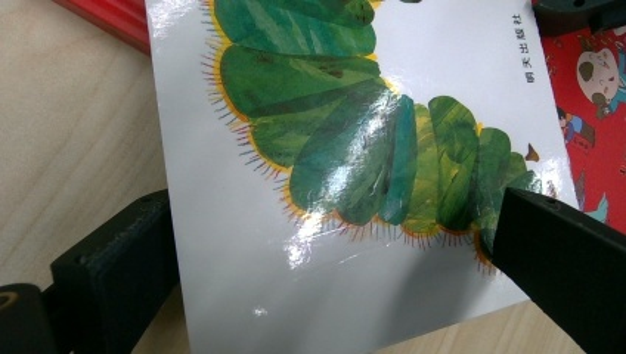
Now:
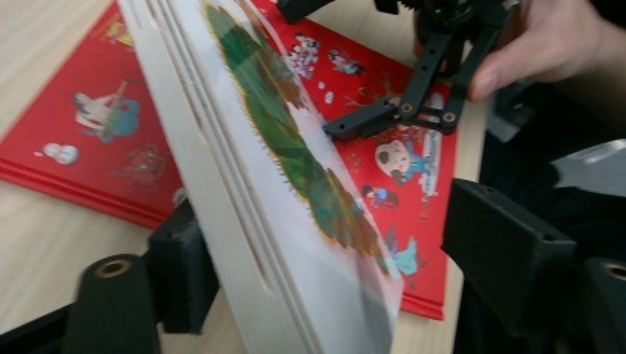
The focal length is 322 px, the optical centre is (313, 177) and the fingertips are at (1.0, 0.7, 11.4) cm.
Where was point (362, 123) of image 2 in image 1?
[611, 2]
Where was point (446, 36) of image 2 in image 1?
out of view
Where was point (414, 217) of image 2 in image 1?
[612, 167]
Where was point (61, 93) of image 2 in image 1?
out of view
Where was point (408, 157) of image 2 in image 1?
[617, 77]
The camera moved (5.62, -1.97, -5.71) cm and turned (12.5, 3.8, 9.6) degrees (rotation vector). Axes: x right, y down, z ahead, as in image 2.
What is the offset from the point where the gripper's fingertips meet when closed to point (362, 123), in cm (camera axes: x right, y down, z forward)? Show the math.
Match in image 1: (611, 2)
Lens distortion: small
Corrected for the turn = (611, 2) rotated by (-12.5, -3.8, -9.6) degrees = (526, 53)
Shift in x = 526 − 362 = 164 px
Pixels from centre = 526 − 313 = 213 px
Depth = (focal length × move right − pixels from centre × move ahead) / shift = (322 × 5.62 − 213 × (-5.71)) / 164 = (1809.64 − (-1216.23)) / 164 = 3025.87 / 164 = 18.5 cm
Right of the camera = (x − centre x) × depth / focal length = (362 − 313) × 18.5 / 322 = 2.8 cm
Down from the camera = (y − centre y) × depth / focal length = (123 − 177) × 18.5 / 322 = -3.1 cm
Offset = (right, down, depth) − fingertips = (2.8, -3.1, 18.5) − (1.0, 0.7, 11.4) = (1.8, -3.8, 7.1) cm
Between the fingers? no
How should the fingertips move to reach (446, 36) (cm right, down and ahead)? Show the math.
Match in image 1: out of view, so can't triangulate
Depth ≈ 17.2 cm
Right of the camera = (x − centre x) × depth / focal length = (446 − 313) × 17.2 / 322 = 7.1 cm
Down from the camera = (y − centre y) × depth / focal length = (36 − 177) × 17.2 / 322 = -7.5 cm
Offset = (right, down, depth) − fingertips = (7.1, -7.5, 17.2) − (1.0, 0.7, 11.4) = (6.1, -8.2, 5.8) cm
Between the fingers? no
